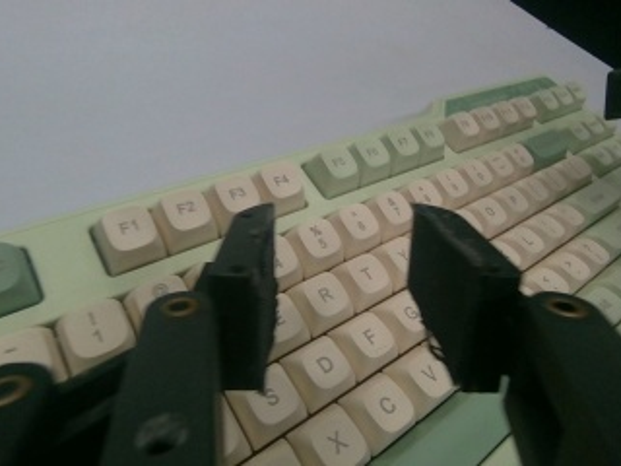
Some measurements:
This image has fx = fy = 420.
At what distance from the camera does the spot at pixel column 524, row 146 appear (cm)?
=> Approximately 22.6 centimeters.
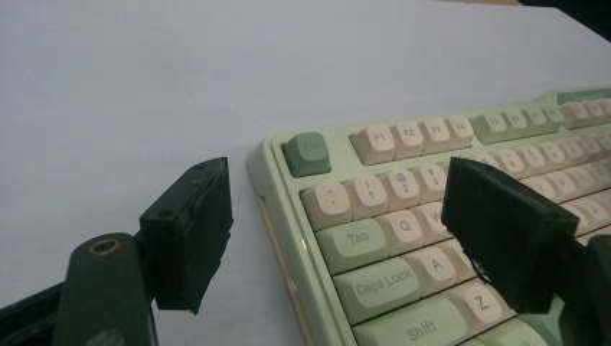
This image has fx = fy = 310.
At what distance from the camera does the spot at pixel column 172, row 235 appear (cm)?
=> Approximately 6.4 centimeters.
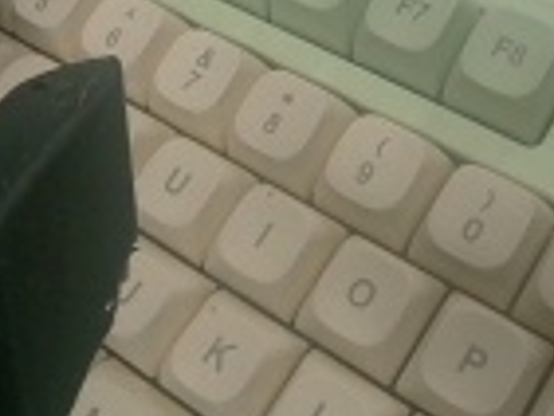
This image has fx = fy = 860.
At what distance from the camera does the spot at pixel column 461, row 370 appear (cm)?
=> Approximately 12.4 centimeters.
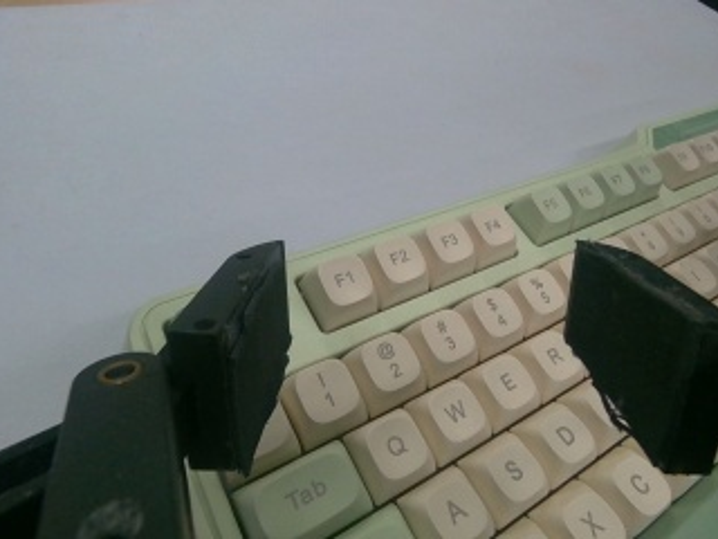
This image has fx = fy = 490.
At what distance from the camera does the spot at pixel column 463, row 106 appear (cm)?
=> Approximately 27.6 centimeters.
